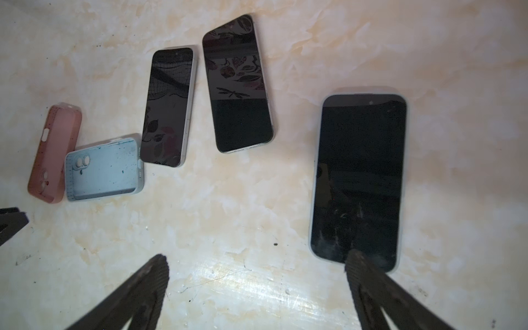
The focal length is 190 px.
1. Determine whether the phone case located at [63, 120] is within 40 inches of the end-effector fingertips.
yes
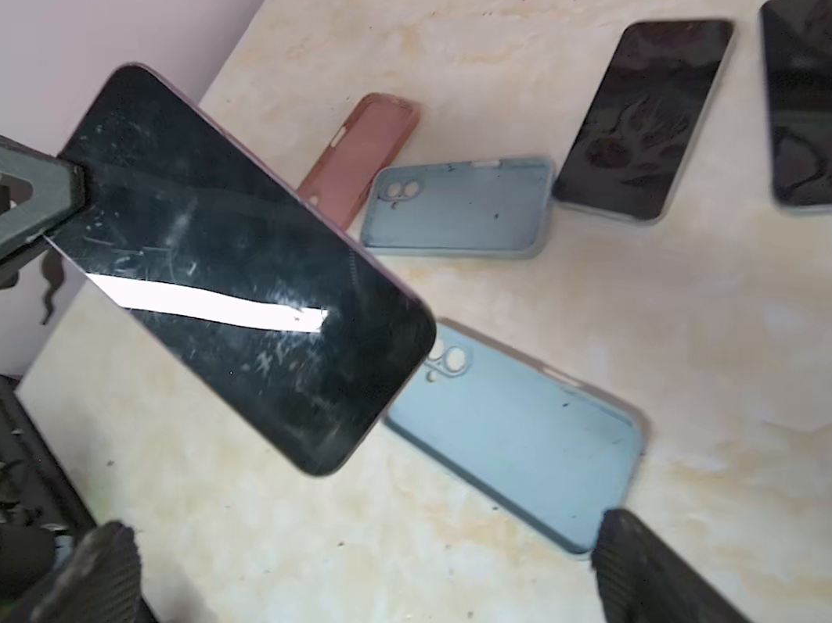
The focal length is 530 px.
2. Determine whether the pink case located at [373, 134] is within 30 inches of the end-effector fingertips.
yes
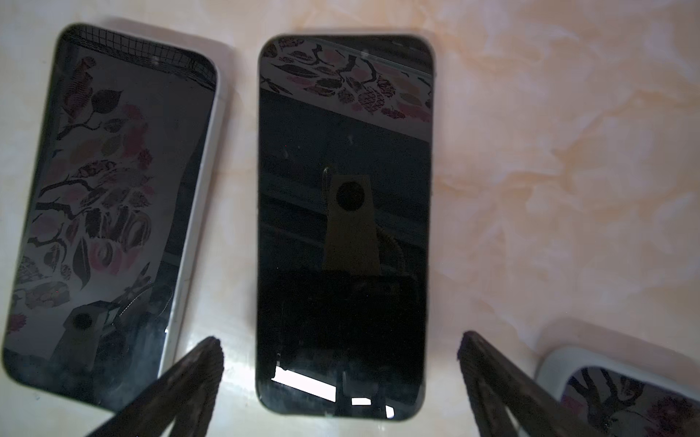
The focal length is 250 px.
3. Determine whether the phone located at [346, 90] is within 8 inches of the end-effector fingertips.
yes
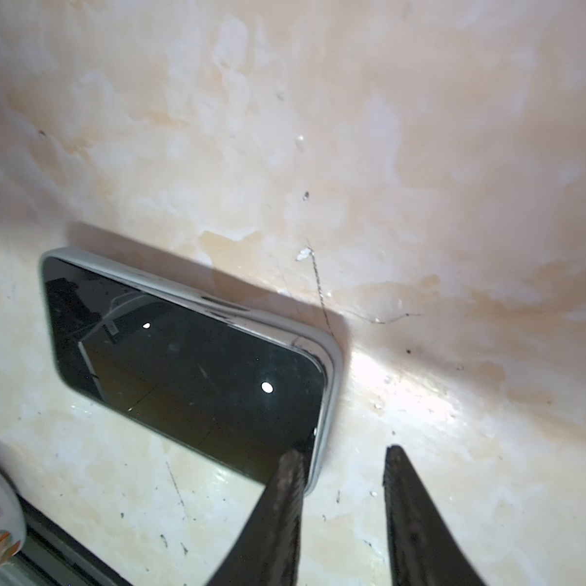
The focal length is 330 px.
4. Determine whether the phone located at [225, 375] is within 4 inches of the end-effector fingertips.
yes
